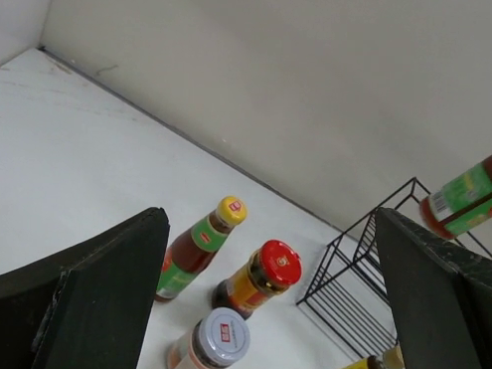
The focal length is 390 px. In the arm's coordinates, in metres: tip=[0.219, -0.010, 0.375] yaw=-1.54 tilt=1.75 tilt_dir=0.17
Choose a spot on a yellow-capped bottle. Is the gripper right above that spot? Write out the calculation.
Yellow-capped bottle: at (191, 252)
Going straight down, the gripper lands: below the image
Offset right in the image ≈ 0.065 m
Offset up in the image ≈ 0.191 m
Image right, in the arm's axes = (cos(yaw), sin(yaw)) = (cos(-1.54), sin(-1.54)) = (0.031, -1.000)
Image up, in the arm's axes = (-sin(yaw), cos(yaw)) = (1.000, 0.031)
Move = offset right × image right + offset up × image up = 0.065 × (0.031, -1.000) + 0.191 × (1.000, 0.031) = (0.193, -0.059) m
Target = tip + move = (0.219, -0.010) + (0.193, -0.059) = (0.412, -0.069) m
Distance to move = √(0.193² + (-0.059)²) = 0.202 m
Lined up (within 0.02 m)? 0.202 ≥ 0.02, so no
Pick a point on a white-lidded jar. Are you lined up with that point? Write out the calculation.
White-lidded jar: at (218, 341)
Going straight down, the gripper lands: below the image
Offset right in the image ≈ 0.124 m
Offset up in the image ≈ 0.109 m
Image right, in the arm's axes = (cos(yaw), sin(yaw)) = (cos(-1.54), sin(-1.54)) = (0.031, -1.000)
Image up, in the arm's axes = (-sin(yaw), cos(yaw)) = (1.000, 0.031)
Move = offset right × image right + offset up × image up = 0.124 × (0.031, -1.000) + 0.109 × (1.000, 0.031) = (0.113, -0.121) m
Target = tip + move = (0.219, -0.010) + (0.113, -0.121) = (0.332, -0.131) m
Distance to move = √(0.113² + (-0.121)²) = 0.166 m
Lined up (within 0.02 m)? 0.166 ≥ 0.02, so no
